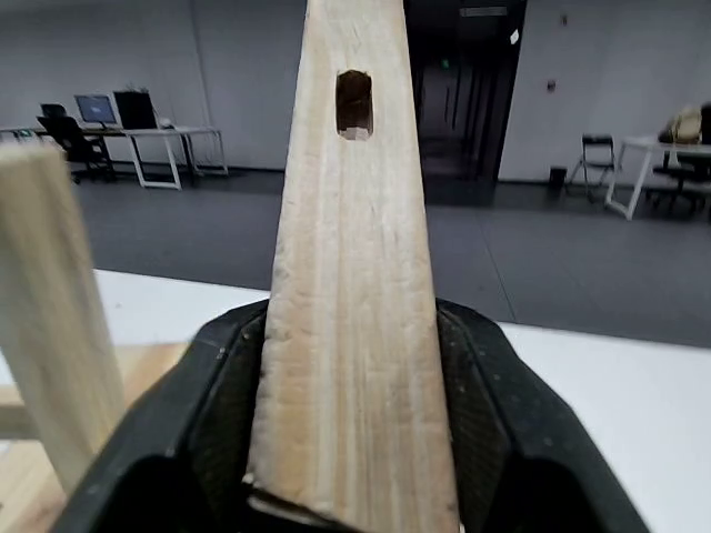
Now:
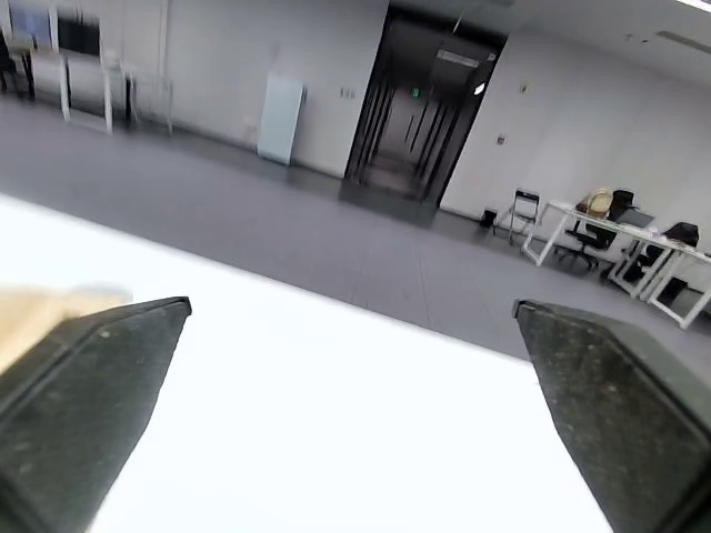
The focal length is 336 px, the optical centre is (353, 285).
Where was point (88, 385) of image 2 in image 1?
on the gripper
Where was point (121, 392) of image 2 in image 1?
on the gripper
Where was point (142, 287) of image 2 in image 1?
hidden
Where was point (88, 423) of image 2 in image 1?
on the gripper
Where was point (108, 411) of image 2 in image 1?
on the gripper
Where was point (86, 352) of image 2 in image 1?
on the gripper
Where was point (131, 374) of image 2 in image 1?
on the gripper
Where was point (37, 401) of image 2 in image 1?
on the gripper
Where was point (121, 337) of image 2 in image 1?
on the gripper
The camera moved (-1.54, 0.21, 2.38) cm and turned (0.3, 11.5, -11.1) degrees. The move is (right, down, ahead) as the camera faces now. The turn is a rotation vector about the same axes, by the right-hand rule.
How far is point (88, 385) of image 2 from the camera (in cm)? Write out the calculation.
Same point in image 1: it moves with the camera, so can't triangulate
Estimated depth ≈ 6.3 cm
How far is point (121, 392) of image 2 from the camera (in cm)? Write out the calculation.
Same point in image 1: it moves with the camera, so can't triangulate
Estimated depth ≈ 7.2 cm
